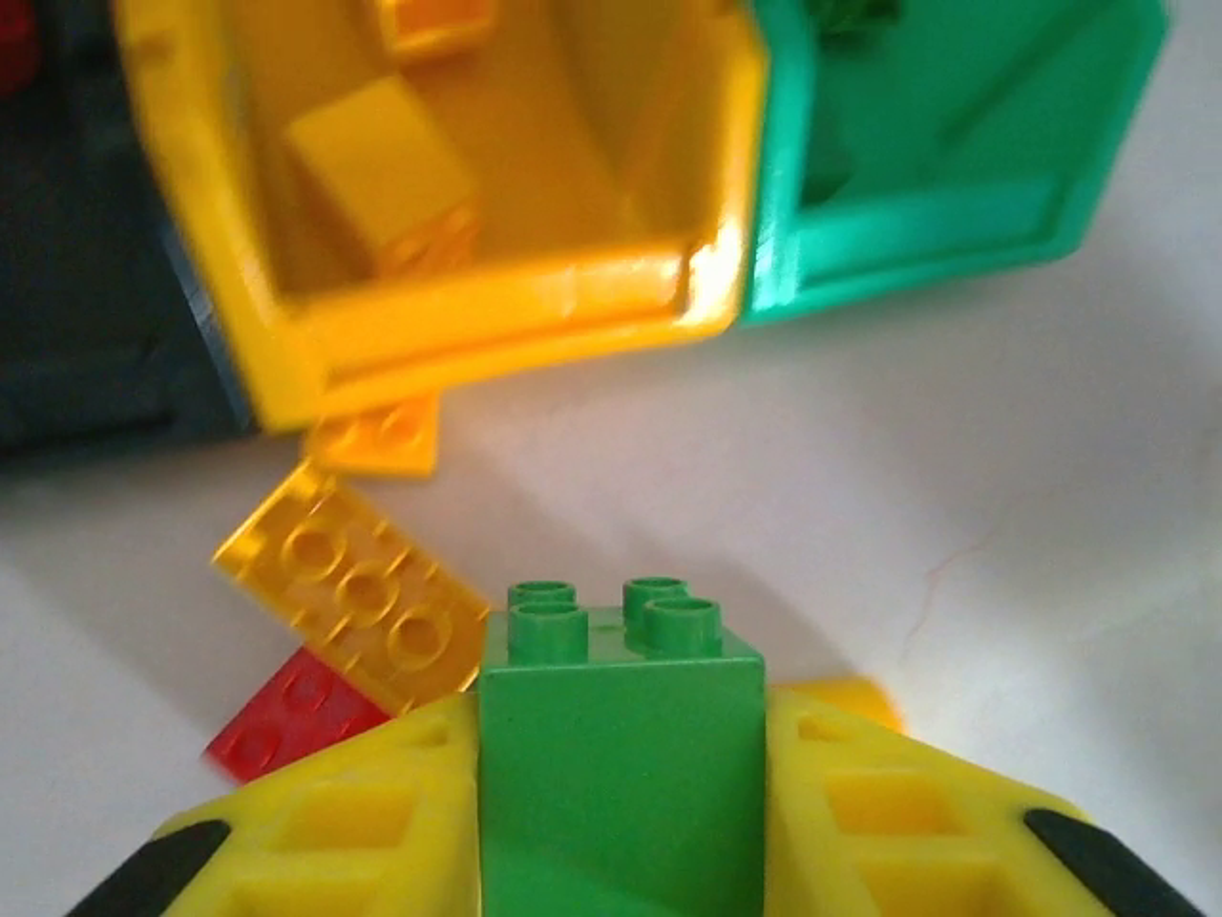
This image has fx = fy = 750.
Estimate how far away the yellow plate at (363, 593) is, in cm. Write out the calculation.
Actual span ≈ 3.2 cm
Opposite edges: (312, 650), (408, 539)
Apparent span = √((408 - 312)² + (650 - 539)²) = 147 px
Depth = focal length · actual span / apparent span = 750 · 3.2 / 147 = 16.3 cm
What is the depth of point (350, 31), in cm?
22.2
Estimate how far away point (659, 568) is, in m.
0.212
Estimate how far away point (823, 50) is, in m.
0.264
